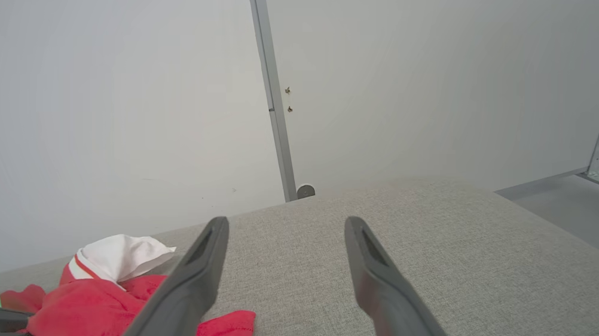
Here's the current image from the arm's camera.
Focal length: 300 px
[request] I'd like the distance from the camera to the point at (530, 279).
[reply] 251 millimetres
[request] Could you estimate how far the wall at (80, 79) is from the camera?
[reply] 435 millimetres
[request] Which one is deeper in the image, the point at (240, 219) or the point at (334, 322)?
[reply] the point at (240, 219)
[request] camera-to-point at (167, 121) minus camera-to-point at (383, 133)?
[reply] -176 millimetres
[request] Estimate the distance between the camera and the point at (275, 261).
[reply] 298 millimetres
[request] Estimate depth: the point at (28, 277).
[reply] 337 millimetres
